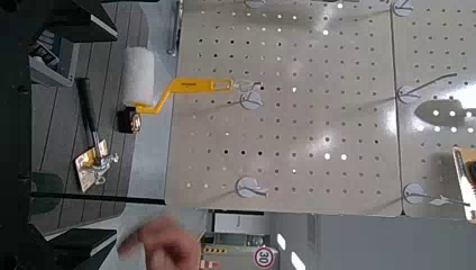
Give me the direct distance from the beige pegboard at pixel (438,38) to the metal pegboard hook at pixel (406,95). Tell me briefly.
approx 5.2 inches
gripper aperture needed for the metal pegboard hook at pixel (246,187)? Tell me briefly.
Somewhere near 1.6 inches.
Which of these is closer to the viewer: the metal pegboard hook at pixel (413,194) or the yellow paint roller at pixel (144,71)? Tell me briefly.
Looks like the yellow paint roller.
